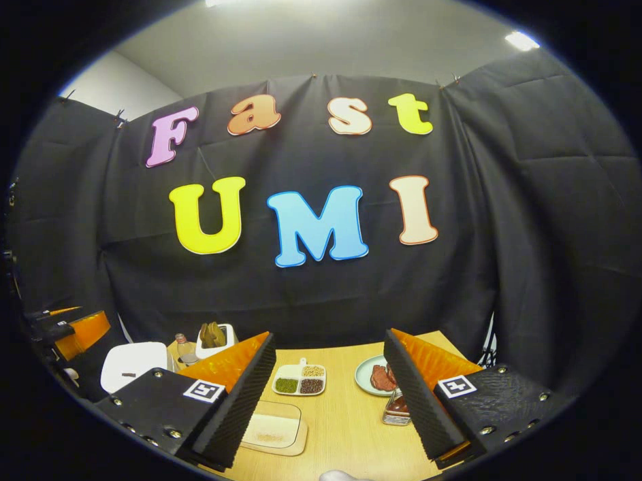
How much further from the lens than point x=303, y=367 is point x=331, y=86 (inches)? Answer: That's about 7.3 inches.
What is the Euclidean distance between point x=309, y=305 and point x=293, y=286 (inches)? Answer: Best guess: 4.1 inches.
Find the distance between point x=331, y=86 and point x=303, y=367. Use inches. Answer: My estimate is 51.5 inches.
In this picture, how far from the camera is point x=330, y=128 (inches)? Answer: 30.9 inches.
Point x=309, y=305 — depth (inches)? Answer: 31.7 inches or so.
